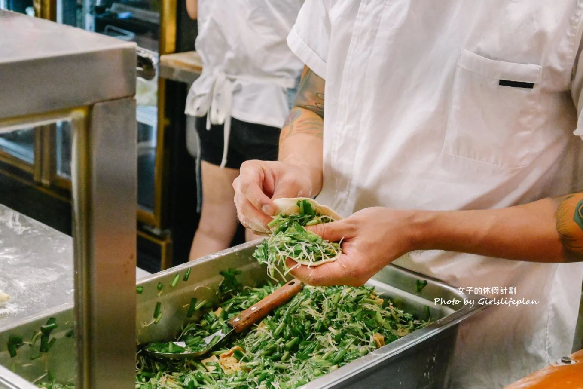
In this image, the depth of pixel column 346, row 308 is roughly 1233mm.
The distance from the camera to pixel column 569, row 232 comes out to 1140mm.
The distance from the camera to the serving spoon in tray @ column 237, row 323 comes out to 1208mm.
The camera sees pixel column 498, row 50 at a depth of 1151mm.
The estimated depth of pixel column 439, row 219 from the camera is 1157mm.
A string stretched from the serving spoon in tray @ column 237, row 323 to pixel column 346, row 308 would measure 146mm.
